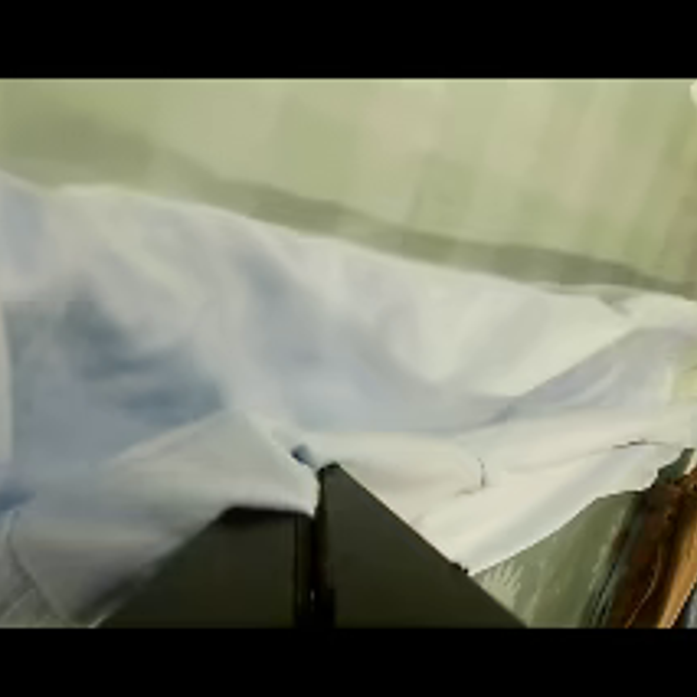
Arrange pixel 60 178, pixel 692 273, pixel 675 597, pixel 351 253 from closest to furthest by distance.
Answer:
pixel 60 178 < pixel 351 253 < pixel 692 273 < pixel 675 597

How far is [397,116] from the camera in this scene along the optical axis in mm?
264

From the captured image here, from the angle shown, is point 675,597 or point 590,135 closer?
point 590,135

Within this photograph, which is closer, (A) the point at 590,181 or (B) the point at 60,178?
(B) the point at 60,178

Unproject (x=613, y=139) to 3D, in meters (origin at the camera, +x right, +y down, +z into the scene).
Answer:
(0.132, -0.105, 0.399)

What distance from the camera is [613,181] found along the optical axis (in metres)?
0.42

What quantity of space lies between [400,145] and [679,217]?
12.54 inches

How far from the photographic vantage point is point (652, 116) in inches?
16.77

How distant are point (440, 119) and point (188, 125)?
0.11 metres

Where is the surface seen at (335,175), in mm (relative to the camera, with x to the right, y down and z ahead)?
(-4, -55, 251)

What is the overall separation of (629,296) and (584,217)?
114 mm

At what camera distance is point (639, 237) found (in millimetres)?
477

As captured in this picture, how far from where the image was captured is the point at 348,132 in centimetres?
24.8

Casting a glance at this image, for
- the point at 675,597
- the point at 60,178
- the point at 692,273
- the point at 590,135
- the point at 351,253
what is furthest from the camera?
the point at 675,597

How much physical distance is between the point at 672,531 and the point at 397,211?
64.4 centimetres

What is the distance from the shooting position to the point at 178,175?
204 mm

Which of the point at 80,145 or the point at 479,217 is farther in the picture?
the point at 479,217

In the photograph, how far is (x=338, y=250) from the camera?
0.26m

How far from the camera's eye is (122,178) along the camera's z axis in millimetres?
192

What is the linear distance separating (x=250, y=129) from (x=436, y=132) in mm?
90

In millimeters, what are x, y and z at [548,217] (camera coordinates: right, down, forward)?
(94, -62, 376)

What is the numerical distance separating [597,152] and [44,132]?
0.29 m

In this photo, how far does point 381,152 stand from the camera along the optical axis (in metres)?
0.26
